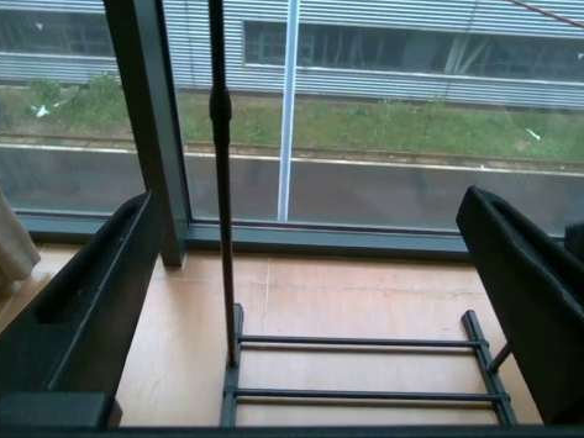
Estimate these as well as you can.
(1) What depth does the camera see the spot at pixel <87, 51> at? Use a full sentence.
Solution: From the viewpoint of this photo, the spot at pixel <87, 51> is 1101 mm away.
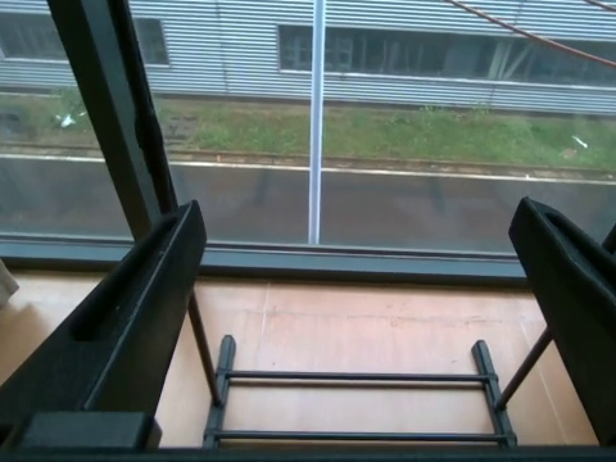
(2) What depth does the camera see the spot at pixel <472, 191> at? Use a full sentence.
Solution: From the viewpoint of this photo, the spot at pixel <472, 191> is 1349 mm away.
